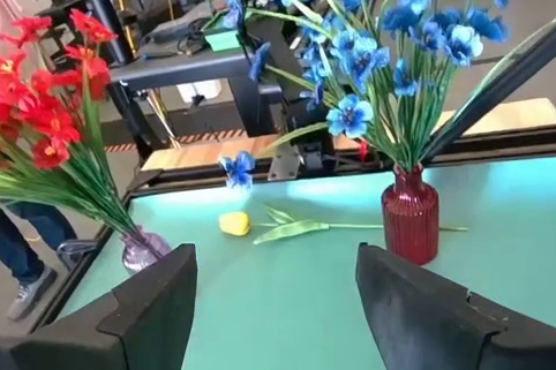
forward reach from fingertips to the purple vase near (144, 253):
30.3 cm
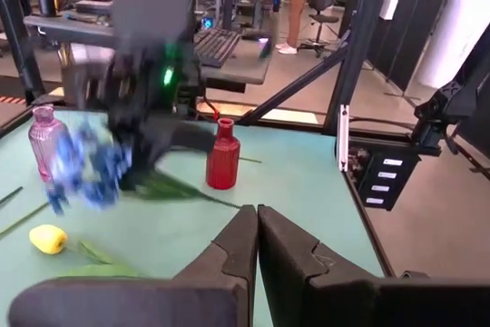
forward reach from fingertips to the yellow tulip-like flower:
23.5 cm
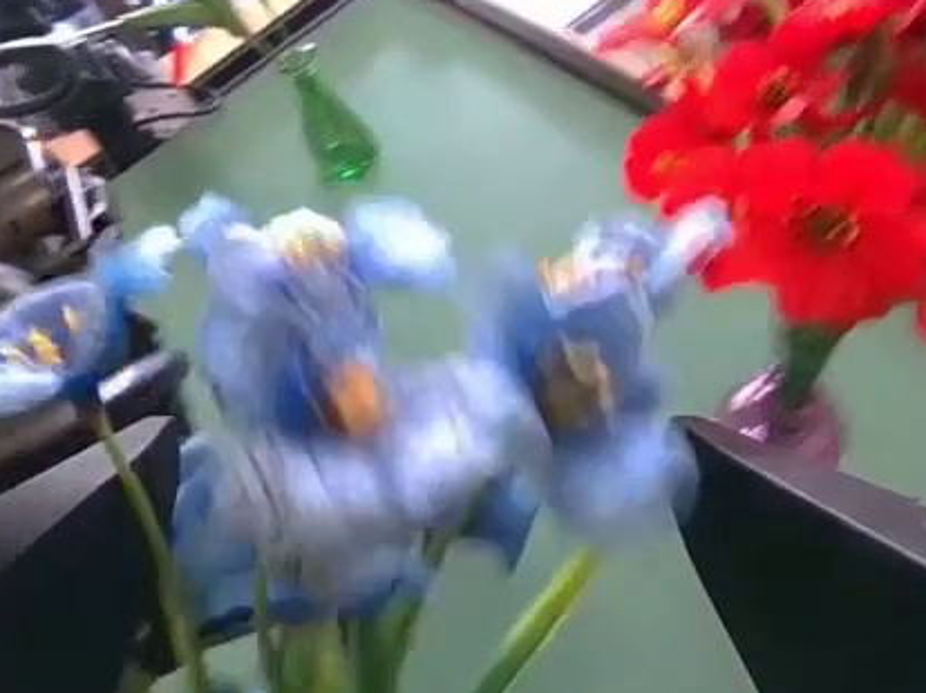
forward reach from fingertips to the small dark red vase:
21.7 cm
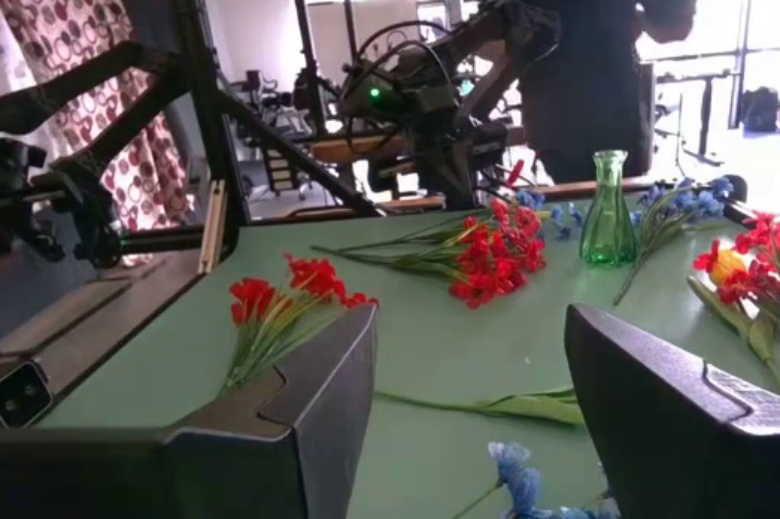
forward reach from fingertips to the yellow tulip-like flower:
32.6 cm
